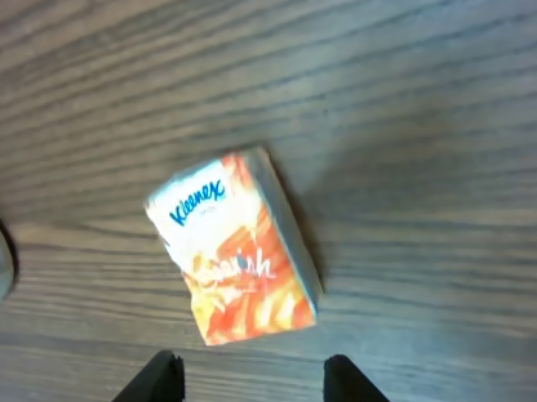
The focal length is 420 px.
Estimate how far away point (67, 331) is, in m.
0.248
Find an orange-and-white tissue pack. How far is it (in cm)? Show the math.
Location: (220, 214)
Opposite edges: (199, 165), (269, 333)
Apparent span = √((269 - 199)² + (333 - 165)²) = 182 px
Physical span ≈ 7.2 cm
Distance = focal length × physical span / apparent span = 420 × 7.2 / 182 = 16.6 cm
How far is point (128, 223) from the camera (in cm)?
21.0
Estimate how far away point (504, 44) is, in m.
0.142
